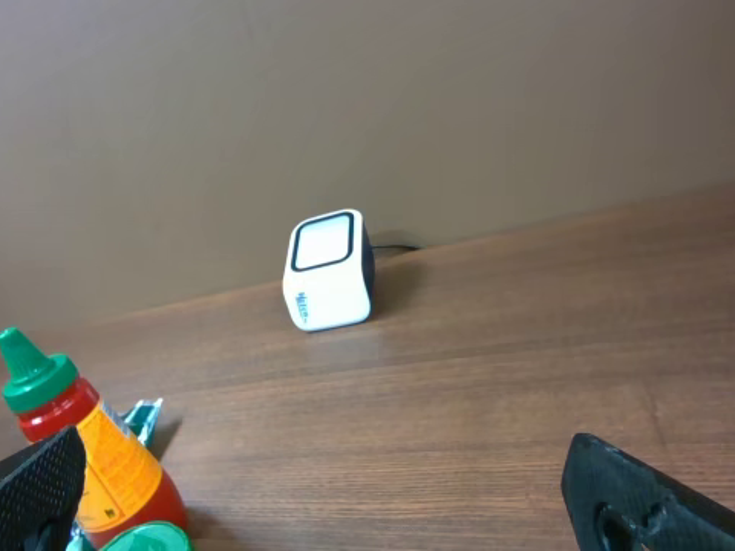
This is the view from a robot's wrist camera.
In image terms, the vertical direction the bottle must move to reach the green lid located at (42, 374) is up.
Compared with the jaws, the green lid is further to the left in the image.
As viewed by the camera, the bottle sits, relative to the gripper fingers, on the left.
